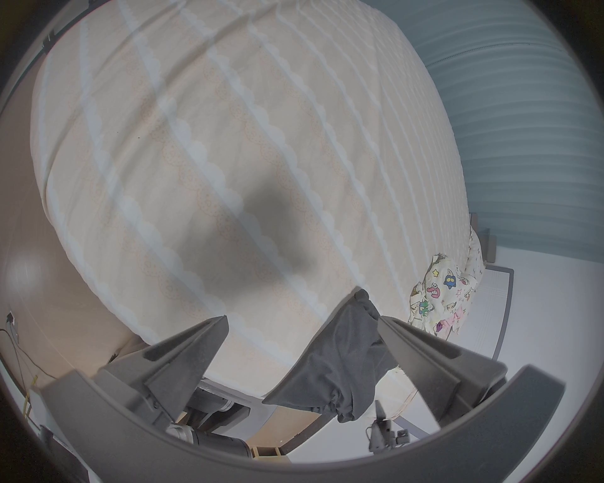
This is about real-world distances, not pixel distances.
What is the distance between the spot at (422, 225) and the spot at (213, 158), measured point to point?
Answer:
The straight-line distance between the spot at (422, 225) and the spot at (213, 158) is 45.0 centimetres.
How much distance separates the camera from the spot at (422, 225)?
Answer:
The estimated depth of the spot at (422, 225) from the camera is 35.4 centimetres.
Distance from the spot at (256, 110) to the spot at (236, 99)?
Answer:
The 3D distance between the spot at (236, 99) and the spot at (256, 110) comes to 2.4 centimetres.
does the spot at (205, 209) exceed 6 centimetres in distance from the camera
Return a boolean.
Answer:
True
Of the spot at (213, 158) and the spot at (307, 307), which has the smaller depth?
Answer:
Of the spot at (213, 158) and the spot at (307, 307), nearest the camera position is the spot at (213, 158).
